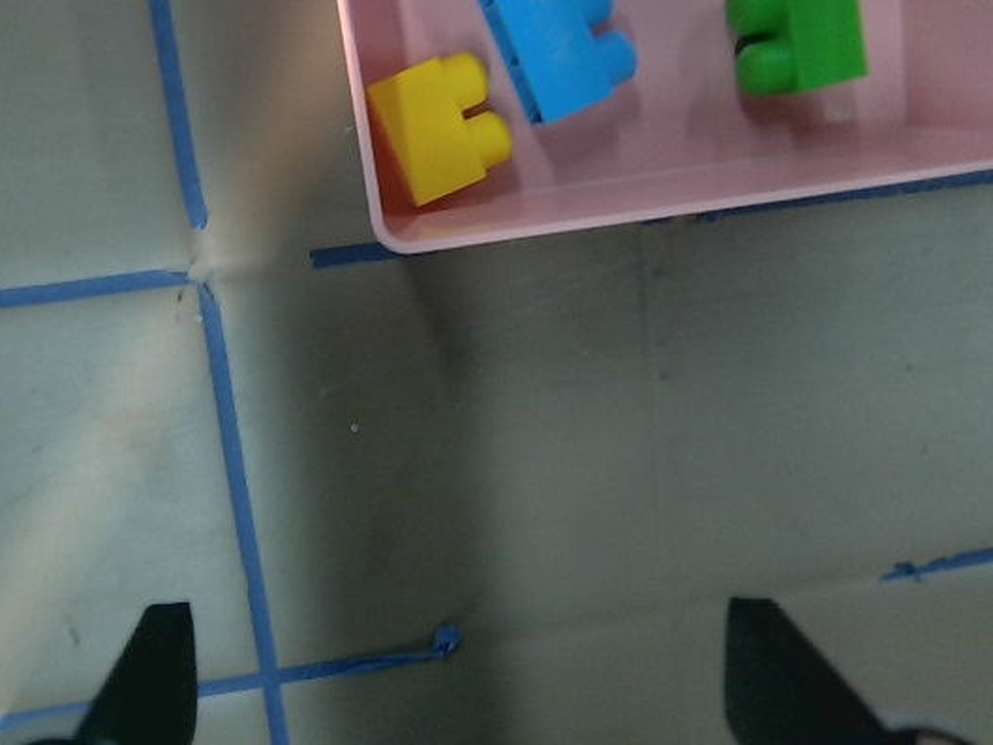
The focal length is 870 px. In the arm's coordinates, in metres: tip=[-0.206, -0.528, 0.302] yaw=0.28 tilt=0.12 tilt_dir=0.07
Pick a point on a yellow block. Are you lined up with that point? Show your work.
Yellow block: pixel (443, 149)
Where the gripper would land: (358, 327)
Gap right in the image ≈ 0.042 m
Gap up in the image ≈ 0.092 m
Image right, in the arm's axes = (cos(yaw), sin(yaw)) = (cos(0.28), sin(0.28)) = (0.961, 0.276)
Image up, in the arm's axes = (-sin(yaw), cos(yaw)) = (-0.276, 0.961)
Move = gap right × image right + gap up × image up = 0.042 × (0.961, 0.276) + 0.092 × (-0.276, 0.961) = (0.015, 0.100) m
Target = tip + move = (-0.206, -0.528) + (0.015, 0.100) = (-0.191, -0.428) m
Distance to move = √(0.015² + 0.100²) = 0.101 m
Lined up (within 0.02 m)? 0.101 ≥ 0.02, so no
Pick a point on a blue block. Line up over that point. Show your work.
Blue block: pixel (545, 12)
Where the gripper would land: (358, 327)
Gap right in the image ≈ 0.092 m
Gap up in the image ≈ 0.156 m
Image right, in the arm's axes = (cos(yaw), sin(yaw)) = (cos(0.28), sin(0.28)) = (0.961, 0.276)
Image up, in the arm's axes = (-sin(yaw), cos(yaw)) = (-0.276, 0.961)
Move = gap right × image right + gap up × image up = 0.092 × (0.961, 0.276) + 0.156 × (-0.276, 0.961) = (0.045, 0.175) m
Target = tip + move = (-0.206, -0.528) + (0.045, 0.175) = (-0.161, -0.353) m
Distance to move = √(0.045² + 0.175²) = 0.181 m
Lined up to begin with (within 0.02 m)? 0.181 ≥ 0.02, so no
